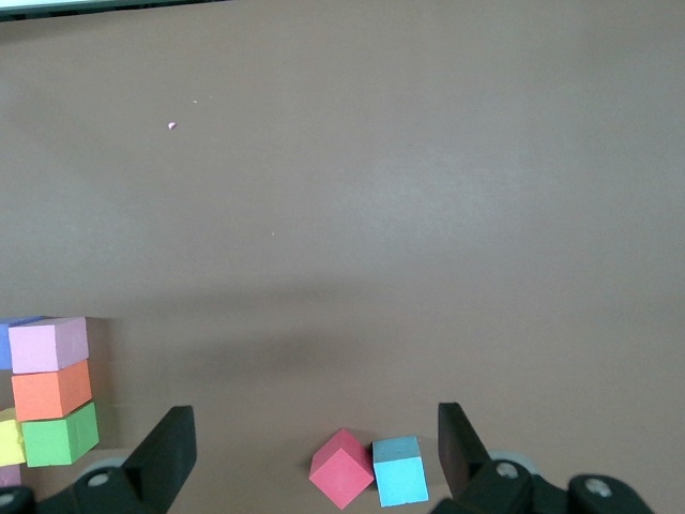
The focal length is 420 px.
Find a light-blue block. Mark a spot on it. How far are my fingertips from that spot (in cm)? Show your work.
Where the fingertips would meet: at (317, 409), depth ≈ 16.4 cm
Light-blue block: at (398, 465), depth ≈ 52.2 cm
Ahead = object depth - fingertip depth = 52.2 - 16.4 = 35.8 cm
Right of the fingertips ≈ 7.9 cm
Down from the fingertips ≈ 20.2 cm
Total distance = √(ahead² + right² + down²) = √(35.8² + 7.9² + 20.2²) = 41.9 cm
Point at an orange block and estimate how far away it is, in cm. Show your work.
Pixel: (44, 395)
Opposite edges: (48, 373), (58, 418)
Span in the image = √((58 - 48)² + (418 - 373)²) = 46 px
True span ≈ 6.0 cm
Distance from the camera = focal length · true span / span in the image = 420 · 6.0 / 46 = 54.8 cm
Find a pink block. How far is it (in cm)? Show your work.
Pixel: (340, 471)
Opposite edges: (321, 447), (363, 489)
Span in the image = √((363 - 321)² + (489 - 447)²) = 59 px
True span ≈ 7.5 cm
Distance from the camera = focal length · true span / span in the image = 420 · 7.5 / 59 = 53.4 cm
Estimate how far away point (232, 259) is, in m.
0.568
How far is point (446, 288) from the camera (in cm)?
55.8
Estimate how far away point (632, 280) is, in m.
0.548
